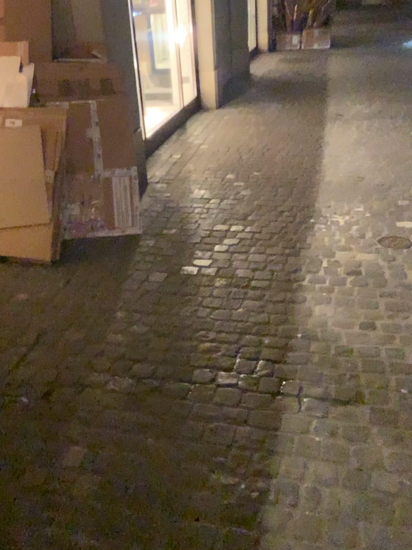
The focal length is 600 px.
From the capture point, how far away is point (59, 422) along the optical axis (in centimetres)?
210

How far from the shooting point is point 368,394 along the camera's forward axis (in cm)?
218

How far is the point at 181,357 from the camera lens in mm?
2449

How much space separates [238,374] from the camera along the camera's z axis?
91.5 inches

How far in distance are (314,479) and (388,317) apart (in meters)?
1.06

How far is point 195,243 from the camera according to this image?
3.51 metres

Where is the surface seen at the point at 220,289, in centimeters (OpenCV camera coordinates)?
(7, 7, 298)

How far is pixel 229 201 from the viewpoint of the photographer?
4158 mm

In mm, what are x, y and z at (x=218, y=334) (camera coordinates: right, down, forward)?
(53, 256, 2596)

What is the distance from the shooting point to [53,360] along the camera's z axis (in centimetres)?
246

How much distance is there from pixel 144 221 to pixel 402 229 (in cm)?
160

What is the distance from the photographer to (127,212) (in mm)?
3697

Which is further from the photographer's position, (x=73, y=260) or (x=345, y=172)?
(x=345, y=172)

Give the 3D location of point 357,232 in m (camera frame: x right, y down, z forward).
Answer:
(0.90, -0.25, 3.56)

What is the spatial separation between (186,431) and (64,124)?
2.11m

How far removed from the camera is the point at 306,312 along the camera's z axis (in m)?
2.73

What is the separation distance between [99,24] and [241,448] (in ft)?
9.21

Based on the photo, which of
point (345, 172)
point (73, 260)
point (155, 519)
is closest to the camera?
point (155, 519)

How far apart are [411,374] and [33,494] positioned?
139 cm

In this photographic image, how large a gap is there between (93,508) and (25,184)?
2.02 meters

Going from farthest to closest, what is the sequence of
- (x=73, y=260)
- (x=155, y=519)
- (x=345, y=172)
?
(x=345, y=172)
(x=73, y=260)
(x=155, y=519)
